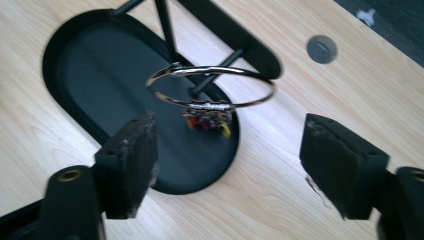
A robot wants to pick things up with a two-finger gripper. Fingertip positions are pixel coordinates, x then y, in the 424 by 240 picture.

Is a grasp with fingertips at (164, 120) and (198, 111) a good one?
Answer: No

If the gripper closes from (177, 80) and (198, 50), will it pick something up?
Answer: No

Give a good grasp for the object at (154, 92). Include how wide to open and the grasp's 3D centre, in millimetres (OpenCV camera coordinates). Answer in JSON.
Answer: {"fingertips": [[159, 87], [172, 69]], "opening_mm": 27, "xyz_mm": [-56, -51, 265]}

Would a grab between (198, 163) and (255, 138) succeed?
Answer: No

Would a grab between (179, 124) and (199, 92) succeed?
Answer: Yes

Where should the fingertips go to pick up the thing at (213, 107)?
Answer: [[182, 124], [237, 100]]

